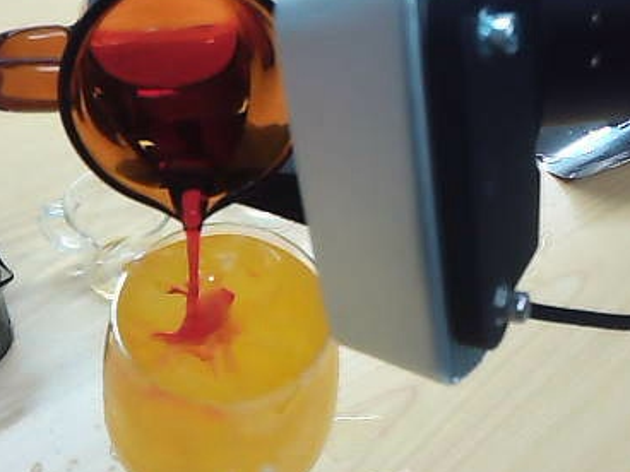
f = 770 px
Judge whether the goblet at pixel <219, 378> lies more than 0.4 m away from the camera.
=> No
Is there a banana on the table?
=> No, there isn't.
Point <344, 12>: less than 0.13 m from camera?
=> Yes
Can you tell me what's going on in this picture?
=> A red liquid is being poured from an amber-tinted container into a rounded glass of yellow-orange drink on a light wooden table, with a grey and black piece of equipment in the foreground.
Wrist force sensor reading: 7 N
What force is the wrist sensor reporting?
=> 7 N
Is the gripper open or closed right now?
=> I can't tell for certain, because the fingertips and whatever they may be holding aren't clearly visible.
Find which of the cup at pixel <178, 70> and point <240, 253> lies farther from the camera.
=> point <240, 253>
